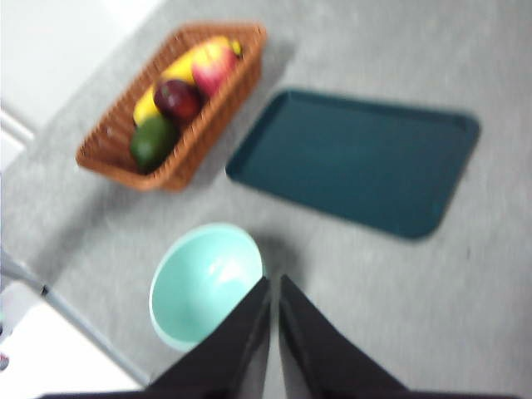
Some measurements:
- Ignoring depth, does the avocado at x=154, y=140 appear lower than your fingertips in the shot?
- No.
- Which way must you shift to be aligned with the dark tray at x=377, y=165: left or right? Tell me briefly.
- Right.
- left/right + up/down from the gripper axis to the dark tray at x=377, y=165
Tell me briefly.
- Move 11.4 cm right and 4.2 cm down.
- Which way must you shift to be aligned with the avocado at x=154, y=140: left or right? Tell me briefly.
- Left.
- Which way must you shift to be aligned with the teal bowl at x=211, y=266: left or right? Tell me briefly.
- Left.
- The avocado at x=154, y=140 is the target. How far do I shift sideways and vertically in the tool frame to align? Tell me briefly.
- The gripper should go 15.6 cm left and 3.6 cm down.
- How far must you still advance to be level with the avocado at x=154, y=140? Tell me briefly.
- Around 38.4 cm forward.
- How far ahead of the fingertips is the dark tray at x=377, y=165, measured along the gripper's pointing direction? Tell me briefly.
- Close to 28.9 cm.
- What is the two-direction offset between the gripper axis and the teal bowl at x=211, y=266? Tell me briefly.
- Move 6.7 cm left and 14.4 cm down.
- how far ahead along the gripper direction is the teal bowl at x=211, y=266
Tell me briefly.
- I'd say 24.9 cm.
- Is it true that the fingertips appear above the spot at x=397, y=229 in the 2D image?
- No.
